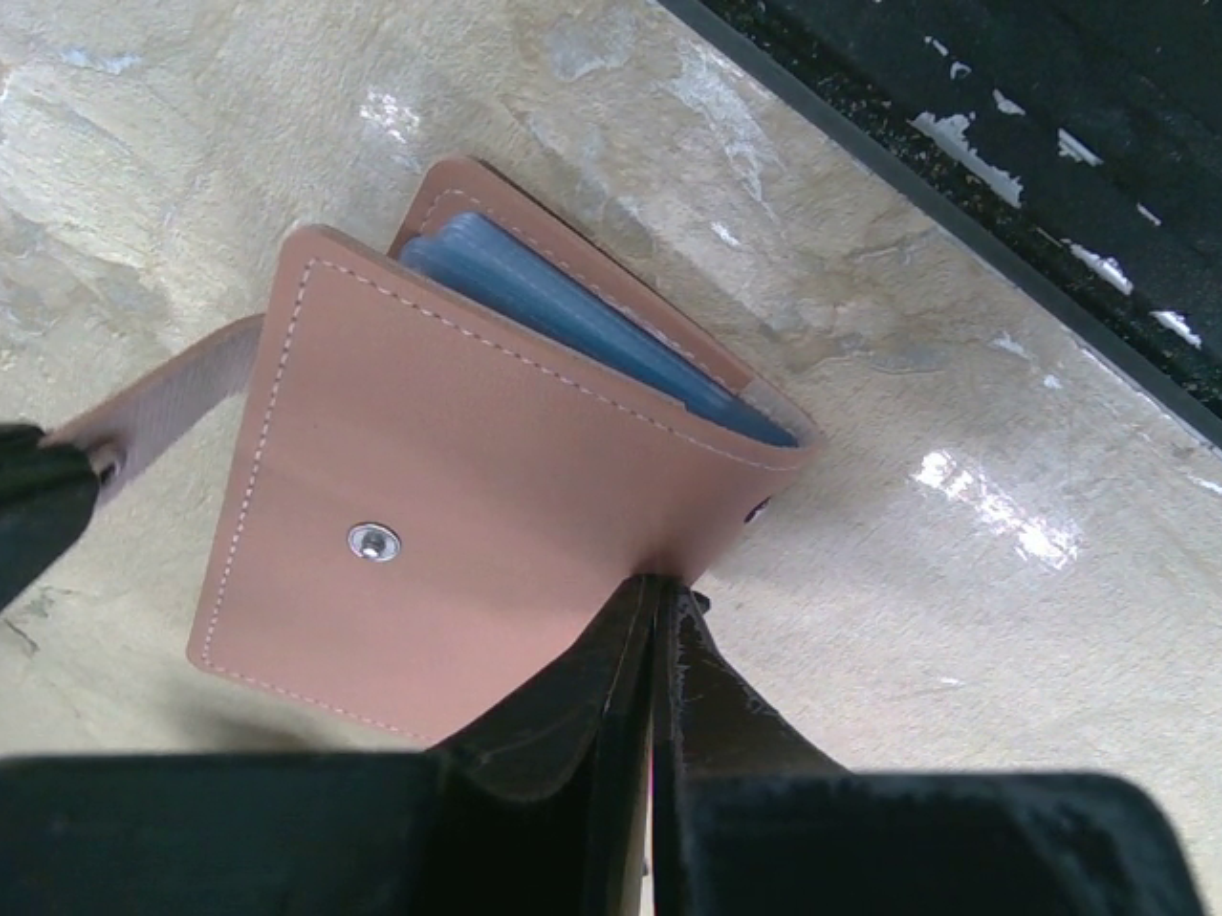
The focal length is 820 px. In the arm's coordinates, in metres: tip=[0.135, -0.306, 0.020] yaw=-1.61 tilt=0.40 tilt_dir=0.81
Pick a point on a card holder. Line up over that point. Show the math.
Card holder: pixel (436, 429)
Where the gripper would land: (680, 554)
Offset right in the image ≈ -0.031 m
Offset up in the image ≈ 0.037 m
Image right, in the arm's axes = (cos(yaw), sin(yaw)) = (cos(-1.61), sin(-1.61)) = (-0.039, -0.999)
Image up, in the arm's axes = (-sin(yaw), cos(yaw)) = (0.999, -0.039)
Move = offset right * image right + offset up * image up = -0.031 * (-0.039, -0.999) + 0.037 * (0.999, -0.039) = (0.038, 0.030) m
Target = tip + move = (0.135, -0.306) + (0.038, 0.030) = (0.173, -0.276) m
Distance to move = sqrt(0.038^2 + 0.030^2) = 0.048 m
Lined up to begin with (within 0.02 m)? 0.048 >= 0.02, so no
